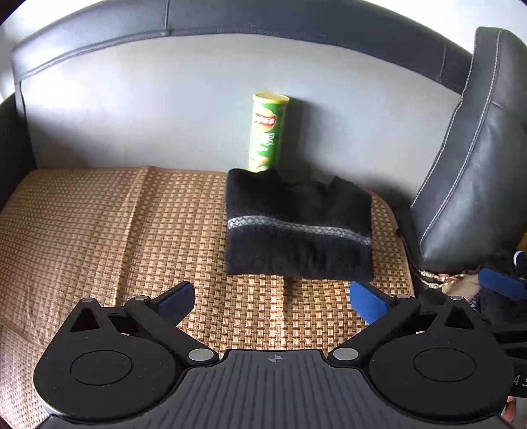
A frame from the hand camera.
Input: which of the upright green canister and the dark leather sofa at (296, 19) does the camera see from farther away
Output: upright green canister
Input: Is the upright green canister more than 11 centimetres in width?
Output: no
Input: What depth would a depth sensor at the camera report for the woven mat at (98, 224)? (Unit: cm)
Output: 44.2
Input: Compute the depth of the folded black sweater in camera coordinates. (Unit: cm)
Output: 44.9
